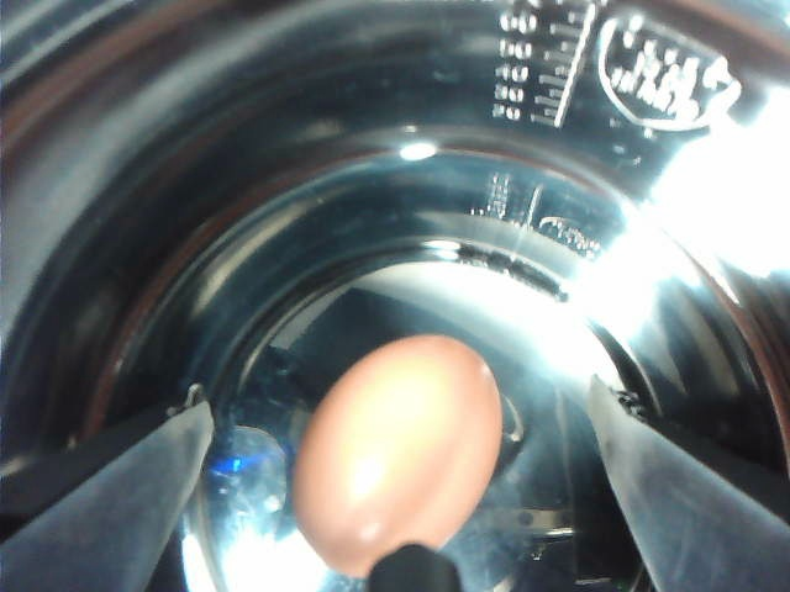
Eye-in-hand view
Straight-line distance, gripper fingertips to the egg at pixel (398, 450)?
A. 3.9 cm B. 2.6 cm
B. 2.6 cm
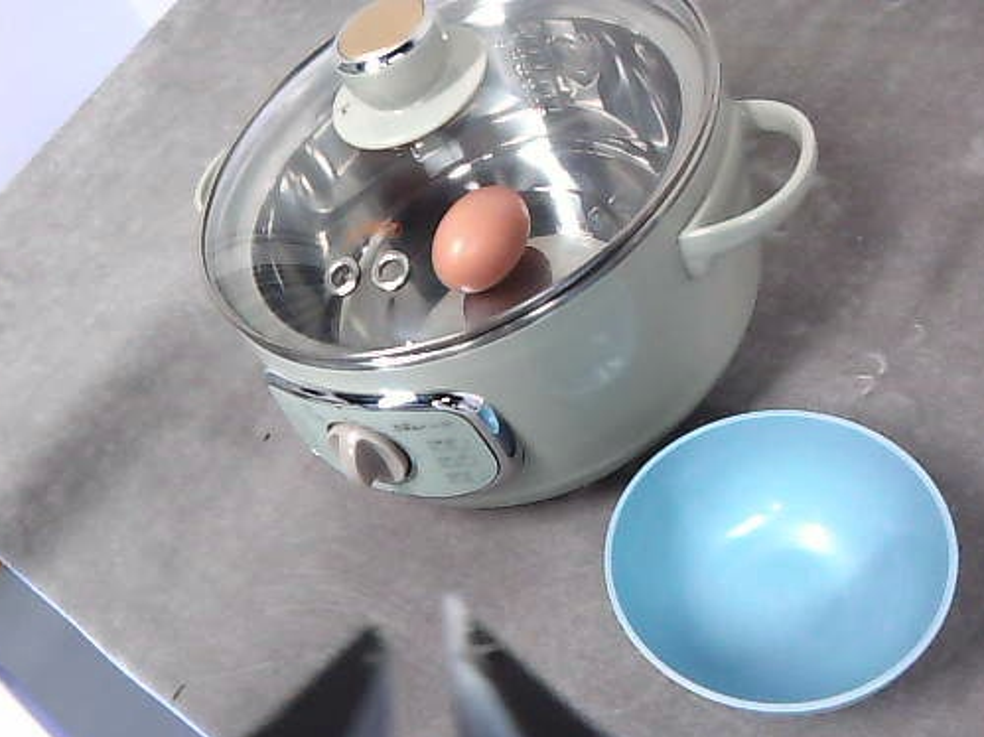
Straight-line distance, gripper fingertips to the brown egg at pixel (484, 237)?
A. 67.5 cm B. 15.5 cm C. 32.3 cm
C. 32.3 cm
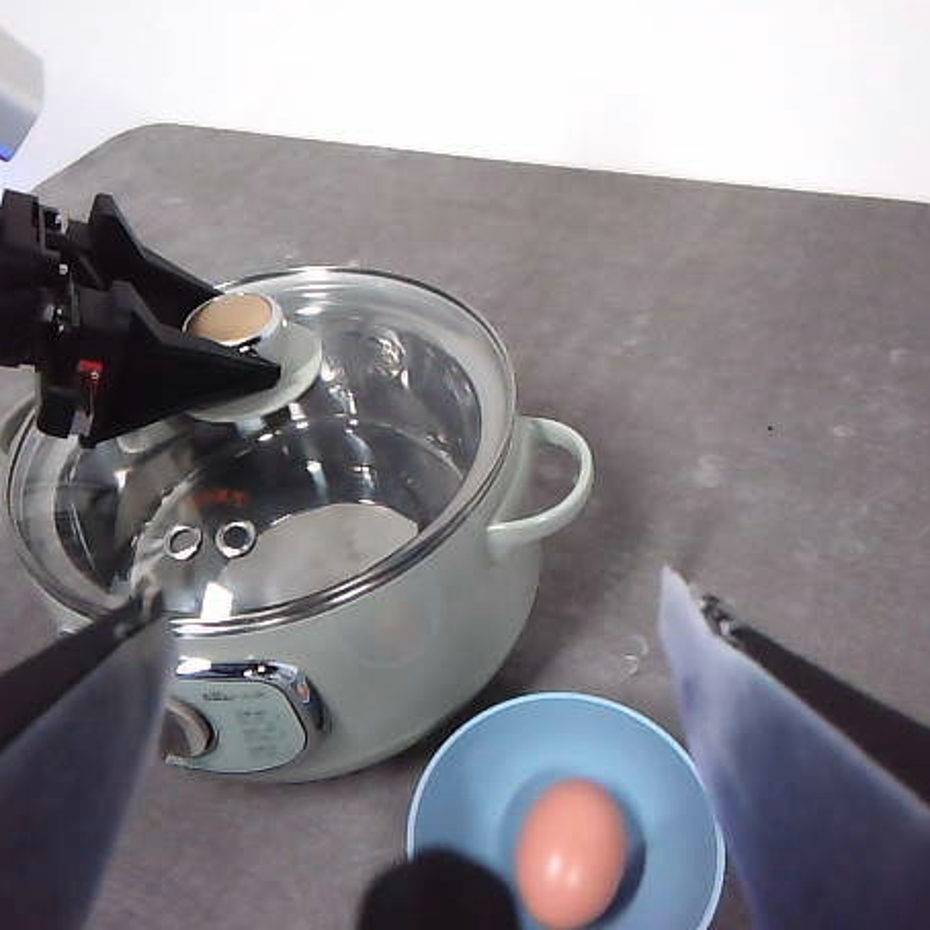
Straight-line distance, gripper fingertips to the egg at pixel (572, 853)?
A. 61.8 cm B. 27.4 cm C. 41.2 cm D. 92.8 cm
B. 27.4 cm
